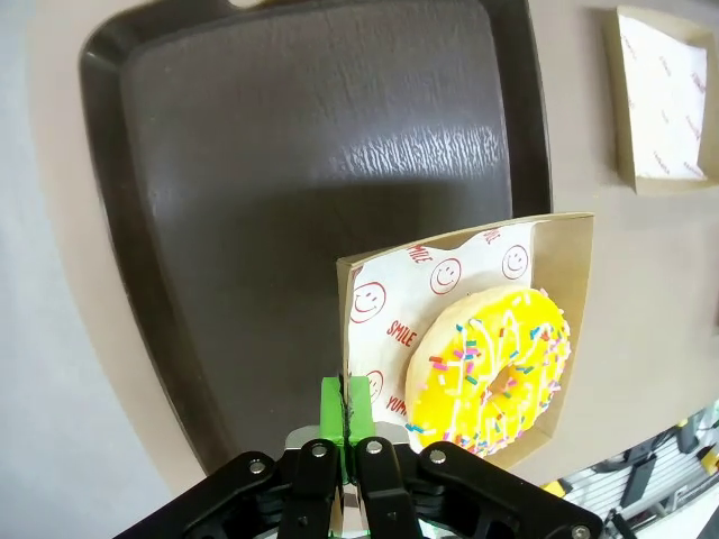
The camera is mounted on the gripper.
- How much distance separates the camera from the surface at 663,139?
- 26.3 cm
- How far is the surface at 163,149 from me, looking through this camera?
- 23.4 cm
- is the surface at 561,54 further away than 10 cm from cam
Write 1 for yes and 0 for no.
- 1
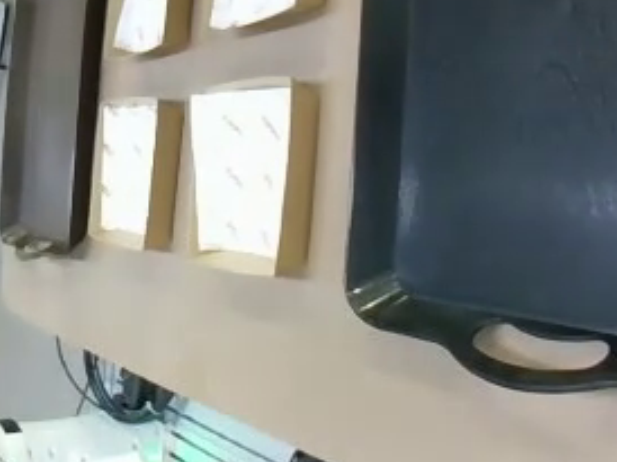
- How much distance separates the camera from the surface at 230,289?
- 67.7 cm
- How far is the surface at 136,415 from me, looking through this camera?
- 106.4 cm
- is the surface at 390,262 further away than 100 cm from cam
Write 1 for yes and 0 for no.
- 0
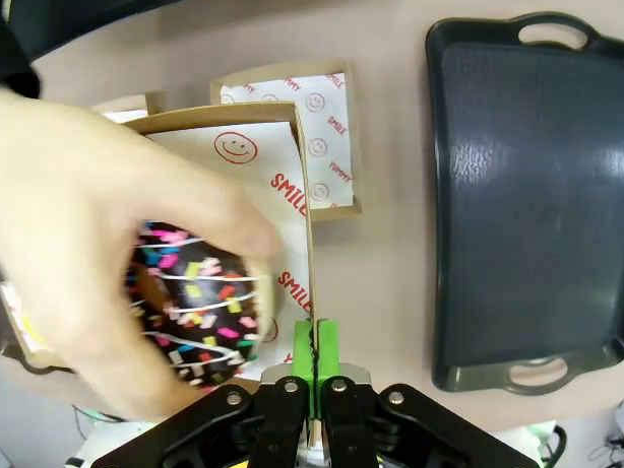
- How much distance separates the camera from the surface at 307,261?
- 14.8 cm
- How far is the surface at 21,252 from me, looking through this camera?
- 9.3 cm
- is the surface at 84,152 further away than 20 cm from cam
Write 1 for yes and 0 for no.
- 0
